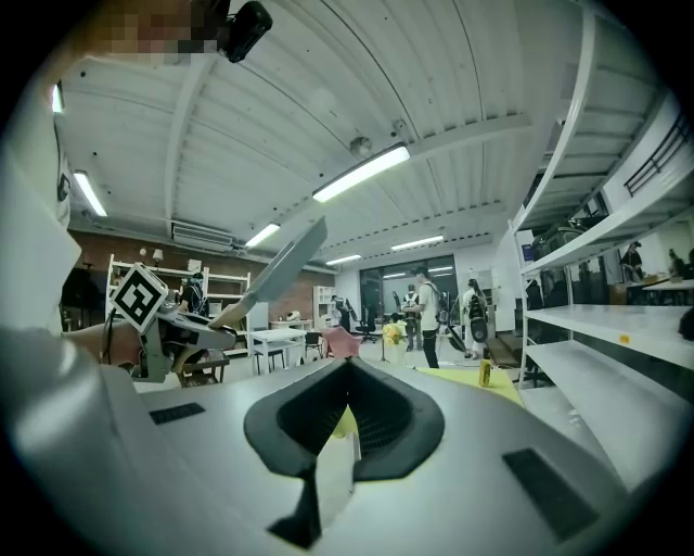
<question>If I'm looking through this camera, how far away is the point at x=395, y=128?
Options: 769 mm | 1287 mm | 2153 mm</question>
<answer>1287 mm</answer>
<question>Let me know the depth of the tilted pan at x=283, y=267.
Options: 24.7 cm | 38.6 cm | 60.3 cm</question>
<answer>24.7 cm</answer>
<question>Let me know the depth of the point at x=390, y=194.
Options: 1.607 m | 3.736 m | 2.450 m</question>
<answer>2.450 m</answer>
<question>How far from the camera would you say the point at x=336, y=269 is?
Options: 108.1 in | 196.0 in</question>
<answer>196.0 in</answer>
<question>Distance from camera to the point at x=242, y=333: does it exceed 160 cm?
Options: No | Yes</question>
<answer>Yes</answer>
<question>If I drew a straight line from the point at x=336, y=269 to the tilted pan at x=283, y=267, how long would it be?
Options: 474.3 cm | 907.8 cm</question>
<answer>474.3 cm</answer>
